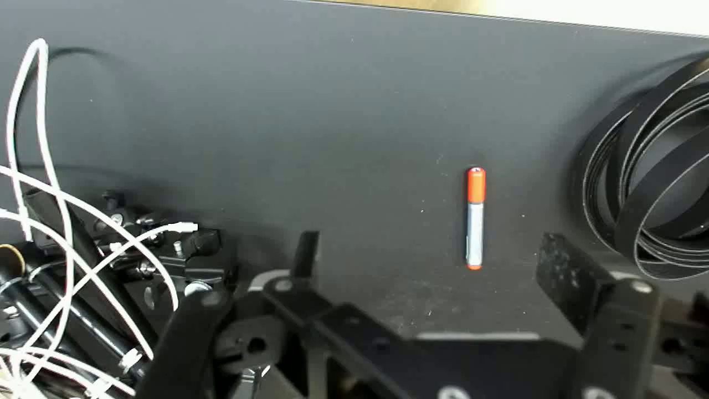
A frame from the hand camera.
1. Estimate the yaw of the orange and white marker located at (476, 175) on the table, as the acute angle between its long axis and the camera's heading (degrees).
roughly 8 degrees
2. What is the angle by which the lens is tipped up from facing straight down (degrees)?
roughly 26 degrees
